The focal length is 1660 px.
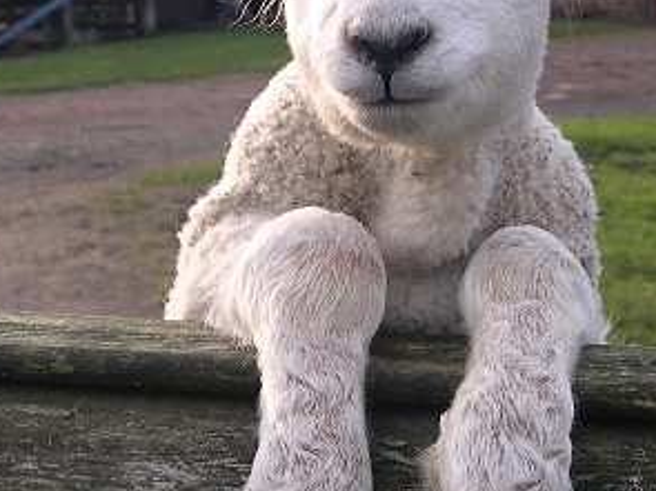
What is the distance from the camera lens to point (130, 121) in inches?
611

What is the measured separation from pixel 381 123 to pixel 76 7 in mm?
23634

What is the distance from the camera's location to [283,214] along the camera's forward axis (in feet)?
9.74

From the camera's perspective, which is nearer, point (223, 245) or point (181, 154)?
point (223, 245)

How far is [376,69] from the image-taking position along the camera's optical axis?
2.47 m

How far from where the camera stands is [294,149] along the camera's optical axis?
3.24m

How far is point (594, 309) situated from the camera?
2807 mm

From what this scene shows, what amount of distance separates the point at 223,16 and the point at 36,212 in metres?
16.8

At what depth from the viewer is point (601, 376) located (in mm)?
2293

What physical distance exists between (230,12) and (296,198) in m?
25.2

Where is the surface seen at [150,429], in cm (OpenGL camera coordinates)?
(-24, -25, -228)

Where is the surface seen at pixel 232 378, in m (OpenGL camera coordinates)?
(-0.14, -0.19, -2.35)

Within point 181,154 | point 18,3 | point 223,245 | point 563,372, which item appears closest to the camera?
point 563,372

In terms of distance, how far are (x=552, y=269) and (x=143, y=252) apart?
7575 mm

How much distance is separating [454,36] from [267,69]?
17.2 m

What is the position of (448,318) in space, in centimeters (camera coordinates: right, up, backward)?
(22, -13, -299)

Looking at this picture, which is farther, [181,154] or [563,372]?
[181,154]

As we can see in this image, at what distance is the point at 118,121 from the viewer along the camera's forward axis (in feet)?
51.0

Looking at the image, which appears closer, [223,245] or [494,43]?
[494,43]

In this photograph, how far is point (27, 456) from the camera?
7.48 feet

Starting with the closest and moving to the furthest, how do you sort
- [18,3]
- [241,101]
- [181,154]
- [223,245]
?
1. [223,245]
2. [181,154]
3. [241,101]
4. [18,3]

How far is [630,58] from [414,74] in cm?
1918

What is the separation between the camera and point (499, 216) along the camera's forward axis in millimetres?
3180
